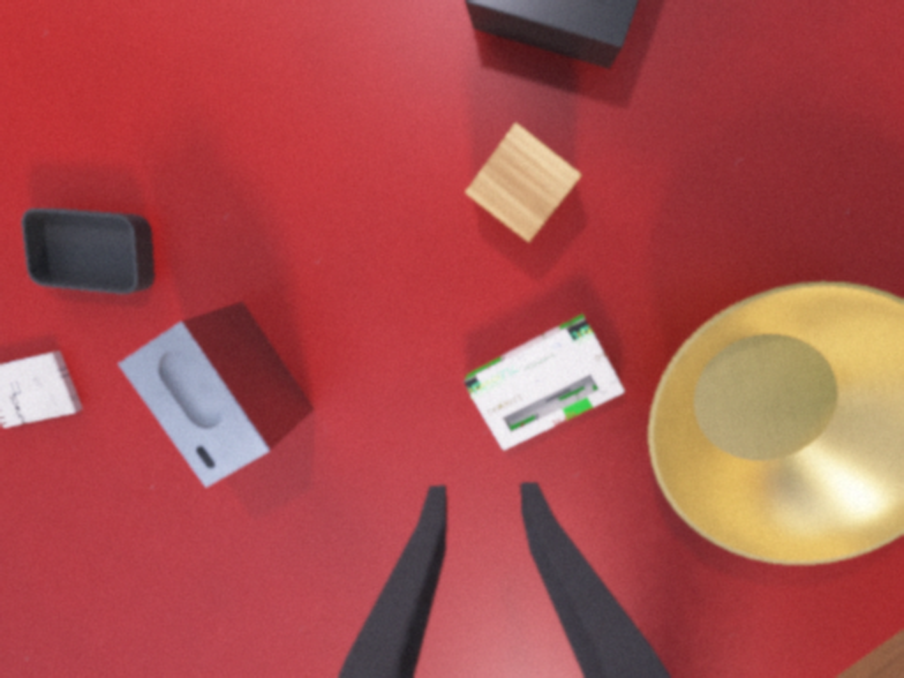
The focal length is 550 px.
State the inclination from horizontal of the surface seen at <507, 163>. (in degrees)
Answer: 0°
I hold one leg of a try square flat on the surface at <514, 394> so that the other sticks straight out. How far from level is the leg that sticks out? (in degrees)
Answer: 90°
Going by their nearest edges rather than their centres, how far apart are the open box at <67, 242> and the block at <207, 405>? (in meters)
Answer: 0.034 m
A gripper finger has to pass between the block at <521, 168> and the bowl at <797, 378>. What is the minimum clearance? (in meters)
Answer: 0.077 m
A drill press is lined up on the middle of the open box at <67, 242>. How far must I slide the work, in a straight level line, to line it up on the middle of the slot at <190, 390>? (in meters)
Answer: 0.101 m
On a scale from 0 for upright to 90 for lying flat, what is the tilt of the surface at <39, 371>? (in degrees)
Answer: 90°
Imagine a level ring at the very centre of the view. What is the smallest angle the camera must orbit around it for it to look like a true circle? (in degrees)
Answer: 15°
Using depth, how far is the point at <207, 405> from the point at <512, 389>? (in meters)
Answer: 0.145 m
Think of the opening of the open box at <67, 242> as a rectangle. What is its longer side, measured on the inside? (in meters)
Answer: 0.061 m
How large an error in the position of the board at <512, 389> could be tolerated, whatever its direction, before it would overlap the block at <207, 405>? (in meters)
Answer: 0.088 m
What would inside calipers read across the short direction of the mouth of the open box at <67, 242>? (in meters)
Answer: 0.038 m
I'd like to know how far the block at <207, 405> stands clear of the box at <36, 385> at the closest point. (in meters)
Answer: 0.081 m
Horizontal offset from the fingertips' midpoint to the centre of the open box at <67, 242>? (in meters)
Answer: 0.231 m
